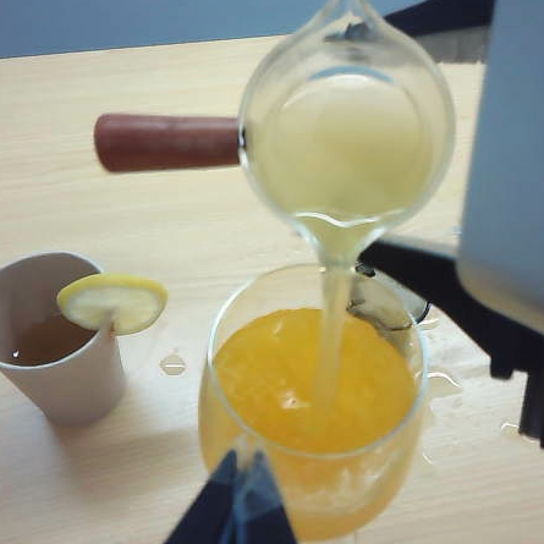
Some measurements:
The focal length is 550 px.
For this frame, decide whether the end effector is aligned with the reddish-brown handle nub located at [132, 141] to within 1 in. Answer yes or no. no
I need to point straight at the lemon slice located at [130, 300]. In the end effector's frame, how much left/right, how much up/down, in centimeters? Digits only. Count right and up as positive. -7.8, -8.2
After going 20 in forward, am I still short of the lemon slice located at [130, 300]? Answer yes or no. no
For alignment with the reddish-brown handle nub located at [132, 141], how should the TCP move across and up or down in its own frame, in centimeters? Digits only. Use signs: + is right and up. -4.2, 2.7
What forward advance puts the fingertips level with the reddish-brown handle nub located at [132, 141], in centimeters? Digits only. 9.9
